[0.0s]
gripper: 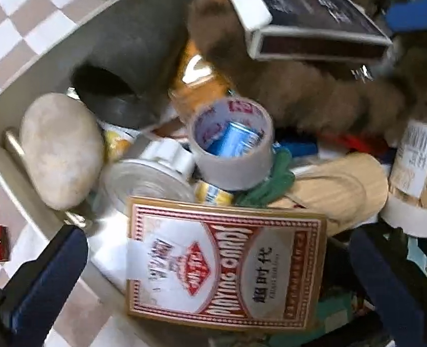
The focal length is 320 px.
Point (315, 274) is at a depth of 0.122 metres.
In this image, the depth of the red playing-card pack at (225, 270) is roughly 0.126 metres.
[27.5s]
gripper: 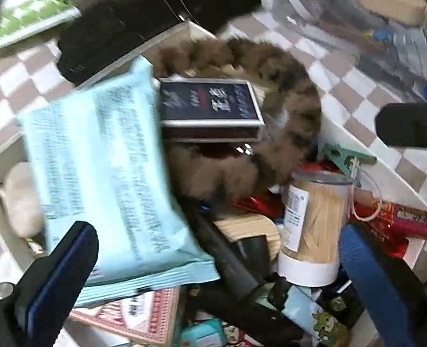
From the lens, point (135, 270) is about 0.168 metres away.
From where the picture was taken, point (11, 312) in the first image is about 0.063 metres away.
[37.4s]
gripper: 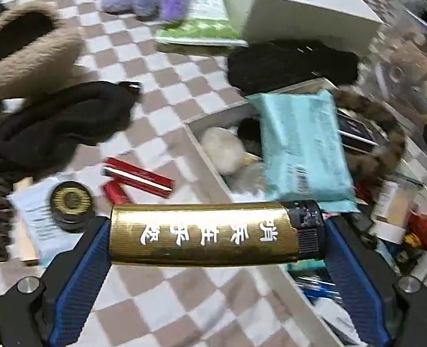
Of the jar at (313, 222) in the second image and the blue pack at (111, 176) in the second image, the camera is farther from the jar.
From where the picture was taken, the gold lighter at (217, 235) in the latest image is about 0.107 metres away.
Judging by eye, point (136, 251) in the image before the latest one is 0.168 metres from the camera.
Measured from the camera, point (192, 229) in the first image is 0.128 metres away.
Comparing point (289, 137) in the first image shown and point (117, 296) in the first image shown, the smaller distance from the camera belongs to point (117, 296) in the first image shown.
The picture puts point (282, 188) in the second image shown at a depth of 0.258 metres.
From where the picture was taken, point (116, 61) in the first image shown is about 0.127 metres away.
